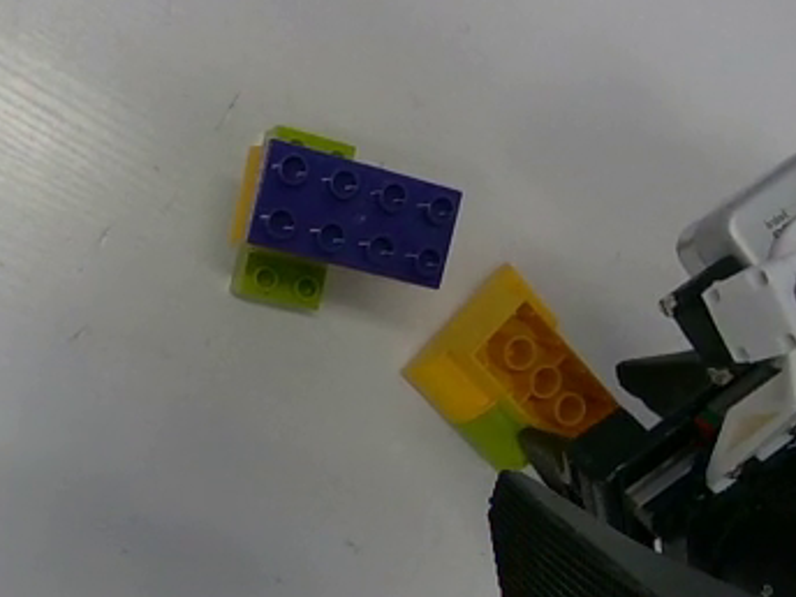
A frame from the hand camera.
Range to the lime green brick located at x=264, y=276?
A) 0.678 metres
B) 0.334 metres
B)
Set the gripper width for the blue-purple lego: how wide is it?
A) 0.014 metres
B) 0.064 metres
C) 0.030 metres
C)
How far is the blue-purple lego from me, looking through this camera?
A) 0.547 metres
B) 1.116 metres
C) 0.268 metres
C)
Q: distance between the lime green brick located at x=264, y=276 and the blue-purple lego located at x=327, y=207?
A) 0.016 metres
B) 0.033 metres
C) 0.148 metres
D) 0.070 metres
D)
